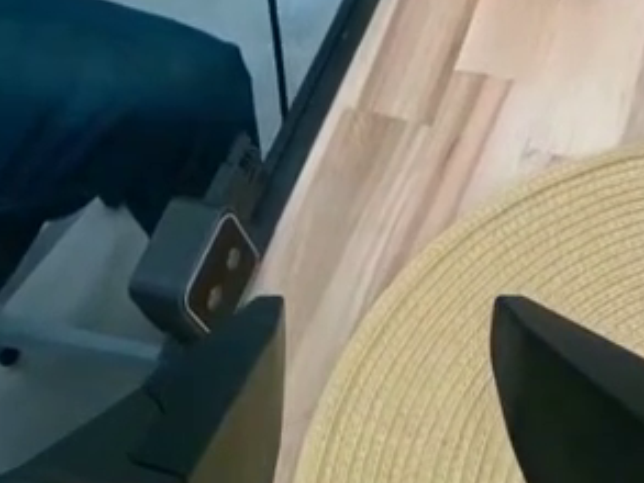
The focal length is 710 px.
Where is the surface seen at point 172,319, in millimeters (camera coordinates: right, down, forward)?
(-57, 30, 274)

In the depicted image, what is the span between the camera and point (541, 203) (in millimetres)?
312

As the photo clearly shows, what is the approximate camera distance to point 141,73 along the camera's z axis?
62.0 cm

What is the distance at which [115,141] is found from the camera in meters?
0.62

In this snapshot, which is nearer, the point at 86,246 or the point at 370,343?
the point at 370,343

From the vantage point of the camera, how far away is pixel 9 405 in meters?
1.14

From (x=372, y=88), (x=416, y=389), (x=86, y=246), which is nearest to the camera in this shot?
(x=416, y=389)

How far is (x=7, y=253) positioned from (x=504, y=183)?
1.748 ft

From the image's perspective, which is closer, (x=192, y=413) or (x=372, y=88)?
(x=192, y=413)

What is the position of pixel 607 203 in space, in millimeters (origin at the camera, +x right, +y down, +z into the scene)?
(124, -17, 308)

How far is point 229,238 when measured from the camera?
0.28 metres

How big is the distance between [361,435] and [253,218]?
11.3 cm

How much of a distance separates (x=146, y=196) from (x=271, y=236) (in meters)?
0.37

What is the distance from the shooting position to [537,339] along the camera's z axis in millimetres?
89

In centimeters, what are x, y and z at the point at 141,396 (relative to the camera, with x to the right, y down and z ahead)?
(-1.8, 1.6, 7.3)

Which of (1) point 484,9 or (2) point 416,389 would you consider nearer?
(2) point 416,389

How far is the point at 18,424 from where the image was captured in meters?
1.12

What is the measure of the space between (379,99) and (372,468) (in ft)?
0.59

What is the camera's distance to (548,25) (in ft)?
1.19

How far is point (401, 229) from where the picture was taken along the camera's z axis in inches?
12.58

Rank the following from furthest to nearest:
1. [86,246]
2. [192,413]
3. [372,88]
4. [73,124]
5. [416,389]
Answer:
1. [86,246]
2. [73,124]
3. [372,88]
4. [416,389]
5. [192,413]

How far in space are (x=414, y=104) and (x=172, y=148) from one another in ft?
1.11

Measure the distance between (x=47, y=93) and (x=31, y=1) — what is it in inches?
4.09
